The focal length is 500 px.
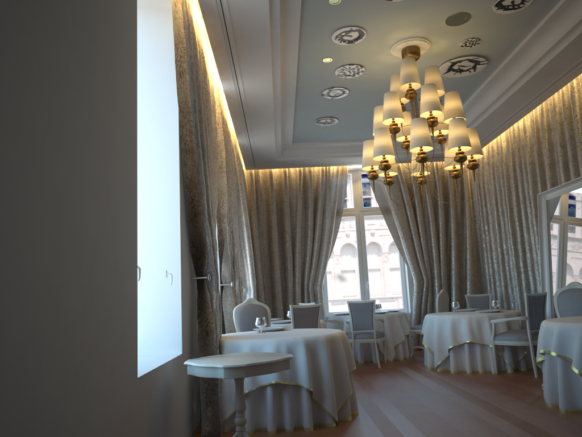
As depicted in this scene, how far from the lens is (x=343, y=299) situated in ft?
57.7

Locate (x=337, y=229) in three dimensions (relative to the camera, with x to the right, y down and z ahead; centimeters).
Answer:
(103, 23, 1116)

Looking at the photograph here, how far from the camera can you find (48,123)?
78.6 inches

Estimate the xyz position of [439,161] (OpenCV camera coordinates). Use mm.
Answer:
(3310, -1277, 11267)

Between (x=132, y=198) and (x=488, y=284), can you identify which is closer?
(x=132, y=198)

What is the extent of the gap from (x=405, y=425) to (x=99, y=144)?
3.66 meters

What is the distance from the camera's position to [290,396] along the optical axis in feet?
15.2

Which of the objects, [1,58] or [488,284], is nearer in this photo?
[1,58]

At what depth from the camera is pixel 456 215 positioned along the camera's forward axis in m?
11.1

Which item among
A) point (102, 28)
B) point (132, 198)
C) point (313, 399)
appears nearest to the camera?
point (102, 28)

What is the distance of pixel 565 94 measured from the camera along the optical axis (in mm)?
7569

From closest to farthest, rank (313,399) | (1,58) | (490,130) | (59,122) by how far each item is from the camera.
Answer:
(1,58), (59,122), (313,399), (490,130)

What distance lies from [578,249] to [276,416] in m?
4.88

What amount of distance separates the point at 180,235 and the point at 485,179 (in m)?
7.90

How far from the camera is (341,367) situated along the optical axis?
496cm

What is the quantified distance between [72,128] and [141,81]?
2.74 metres

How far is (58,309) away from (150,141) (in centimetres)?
291

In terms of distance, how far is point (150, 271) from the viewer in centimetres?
449

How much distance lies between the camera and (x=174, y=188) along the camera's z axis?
15.1 feet

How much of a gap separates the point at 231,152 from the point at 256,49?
2612 millimetres

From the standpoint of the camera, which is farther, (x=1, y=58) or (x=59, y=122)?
(x=59, y=122)

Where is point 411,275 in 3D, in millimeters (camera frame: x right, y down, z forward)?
(2650, 1247, 11112)

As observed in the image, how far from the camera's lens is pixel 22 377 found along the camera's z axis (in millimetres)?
1711
